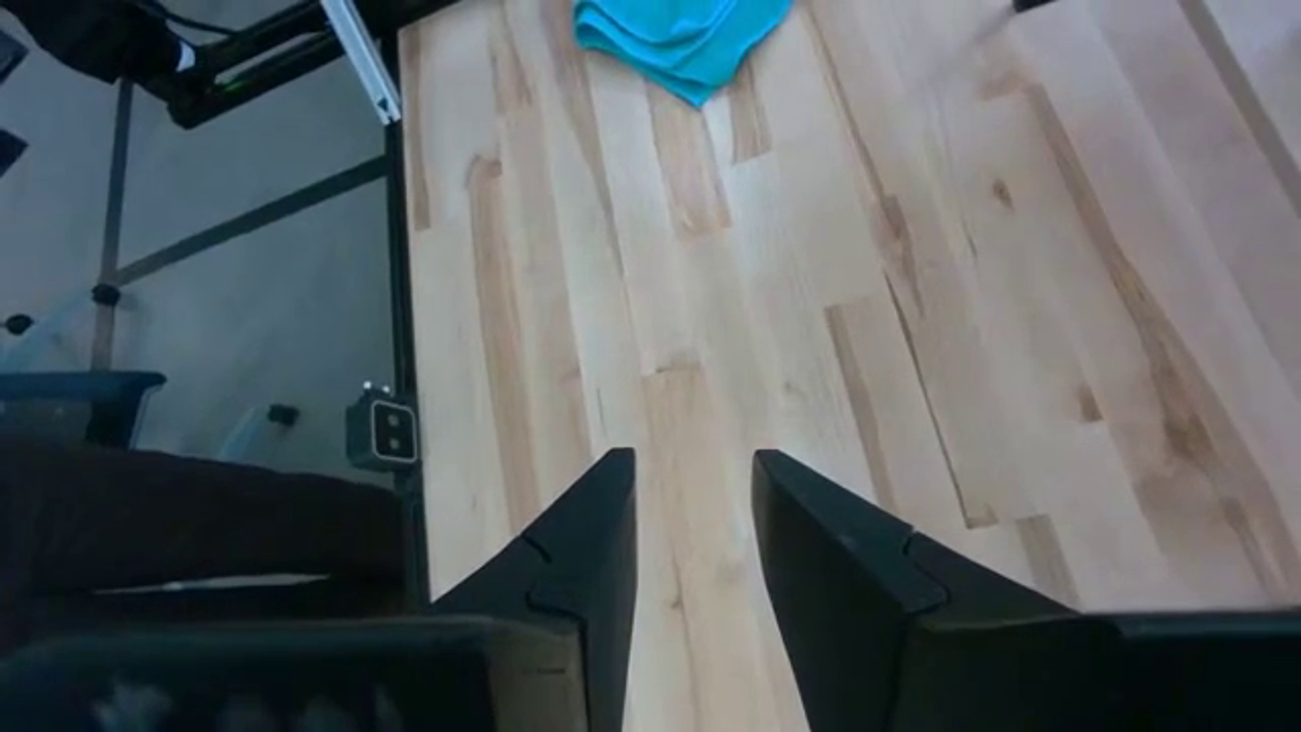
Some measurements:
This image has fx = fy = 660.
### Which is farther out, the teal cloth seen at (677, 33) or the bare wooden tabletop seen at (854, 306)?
the teal cloth

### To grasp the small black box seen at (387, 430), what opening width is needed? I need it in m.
0.049 m

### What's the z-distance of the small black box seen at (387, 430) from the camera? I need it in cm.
48.2 cm

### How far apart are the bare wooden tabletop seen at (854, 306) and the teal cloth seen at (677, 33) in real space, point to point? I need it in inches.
10.4 in

